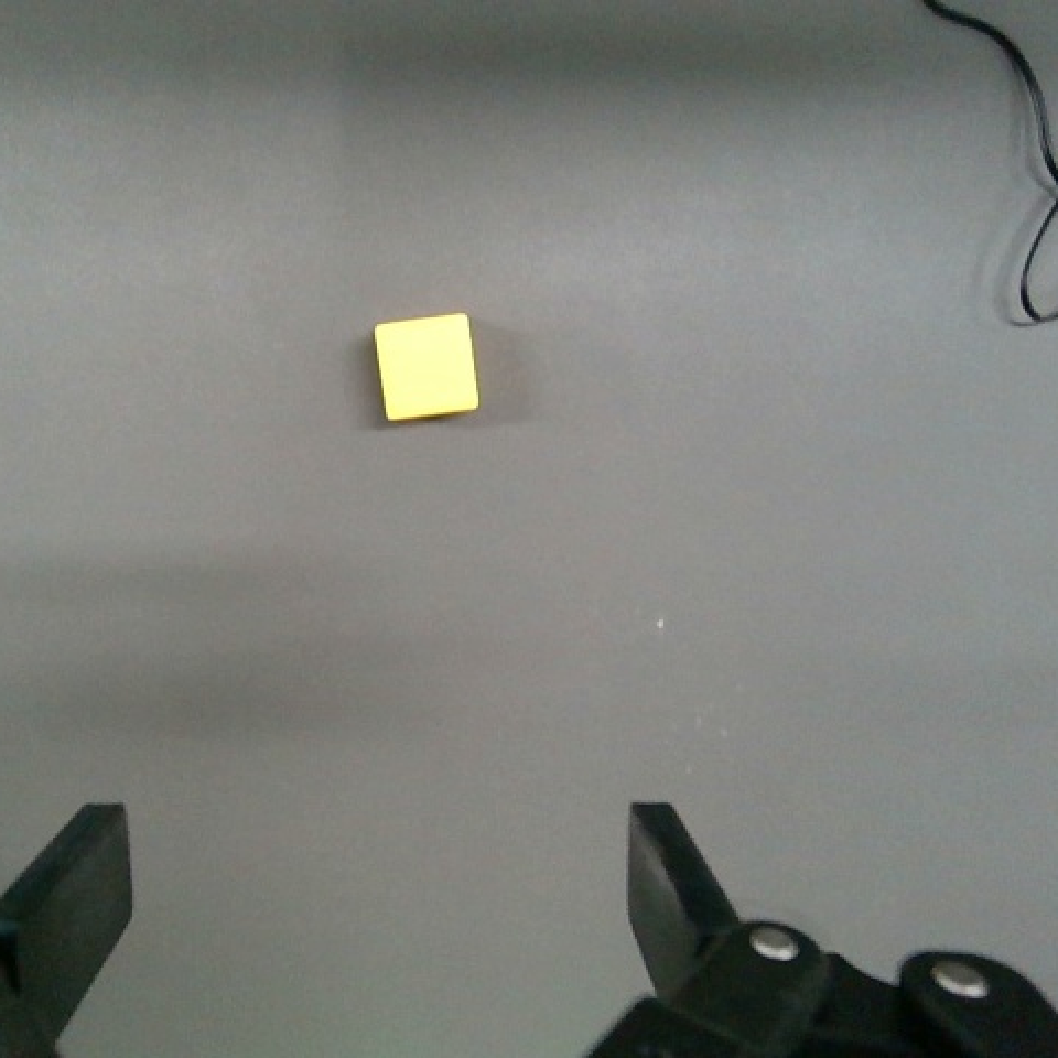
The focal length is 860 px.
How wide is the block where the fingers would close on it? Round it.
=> About 0.05 m.
